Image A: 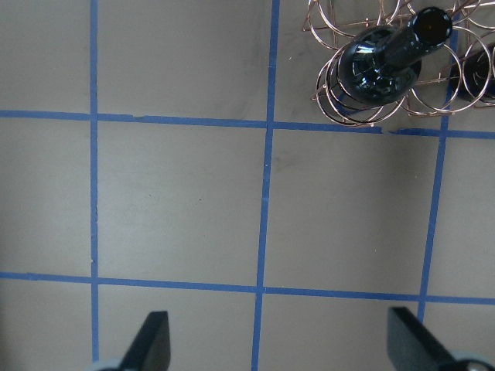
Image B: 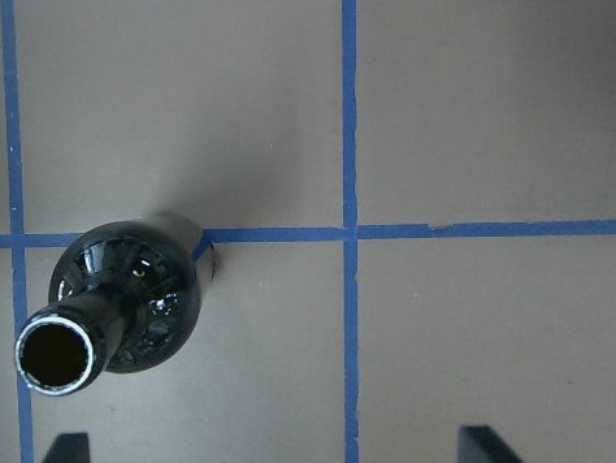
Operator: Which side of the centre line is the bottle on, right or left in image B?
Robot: Left.
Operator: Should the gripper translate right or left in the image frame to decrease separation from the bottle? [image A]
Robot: Right.
